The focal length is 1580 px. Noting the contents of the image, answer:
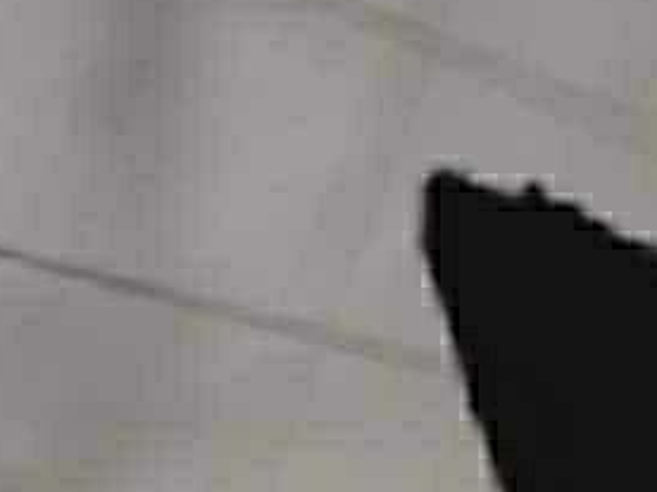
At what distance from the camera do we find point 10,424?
1.220m

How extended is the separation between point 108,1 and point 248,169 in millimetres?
196

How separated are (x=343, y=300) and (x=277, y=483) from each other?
171 mm

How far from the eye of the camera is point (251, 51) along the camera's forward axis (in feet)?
4.145

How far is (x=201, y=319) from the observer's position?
1296 mm

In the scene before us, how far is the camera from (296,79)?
4.258 feet

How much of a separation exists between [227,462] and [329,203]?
9.29 inches

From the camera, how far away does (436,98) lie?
4.542 feet

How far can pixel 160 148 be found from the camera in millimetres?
1237

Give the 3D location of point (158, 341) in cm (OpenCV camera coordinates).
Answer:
(-13.8, 7.7, 128.3)

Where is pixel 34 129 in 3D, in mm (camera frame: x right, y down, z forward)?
(-220, -87, 1167)

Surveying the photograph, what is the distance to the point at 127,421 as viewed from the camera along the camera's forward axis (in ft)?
4.219

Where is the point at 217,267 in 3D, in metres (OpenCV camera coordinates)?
(-0.091, 0.017, 1.299)

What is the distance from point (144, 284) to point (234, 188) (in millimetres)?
109

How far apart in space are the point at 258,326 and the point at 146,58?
26.1 centimetres

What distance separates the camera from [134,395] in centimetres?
128.4

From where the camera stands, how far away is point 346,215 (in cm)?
136.1

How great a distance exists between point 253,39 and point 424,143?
0.210m
